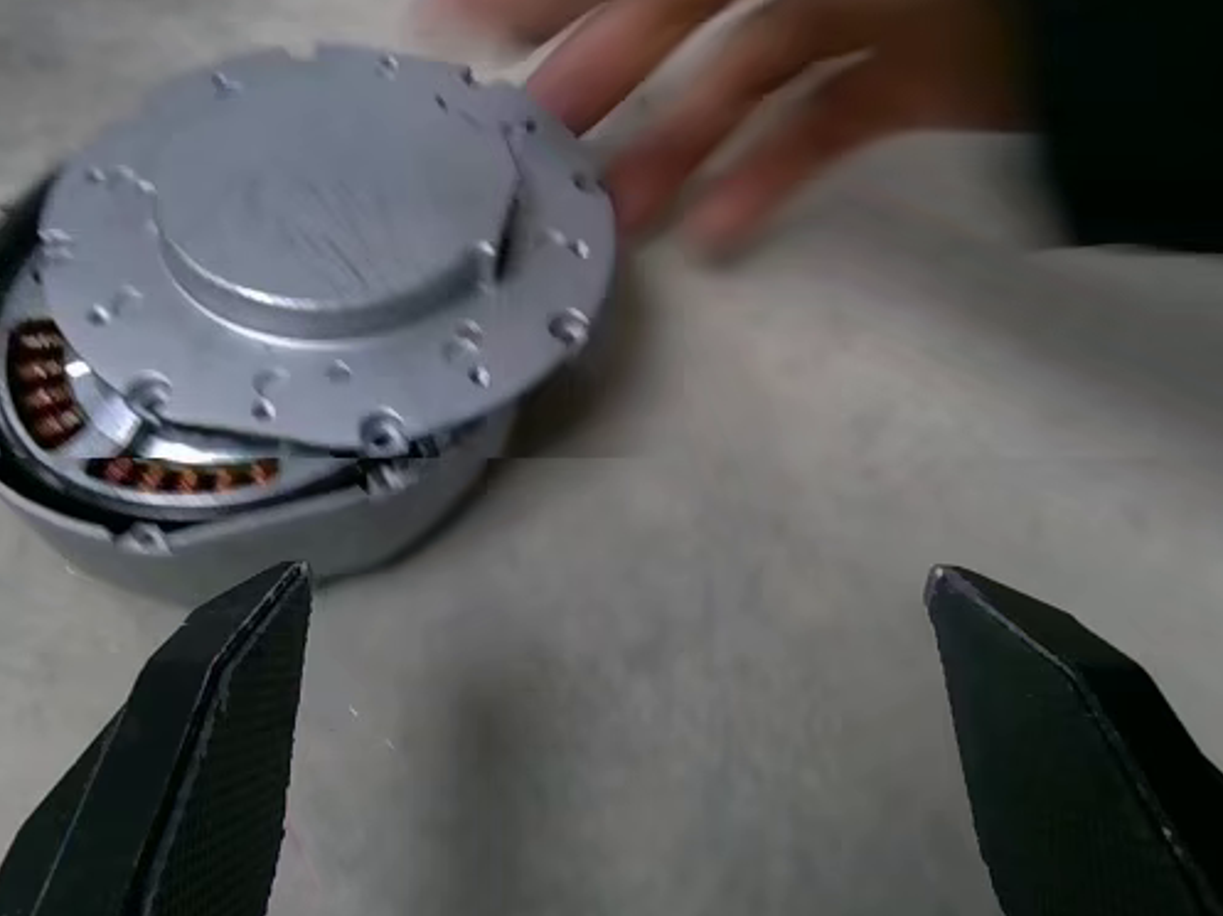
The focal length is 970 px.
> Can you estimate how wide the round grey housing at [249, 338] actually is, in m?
0.105 m
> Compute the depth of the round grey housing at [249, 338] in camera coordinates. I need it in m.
0.139 m
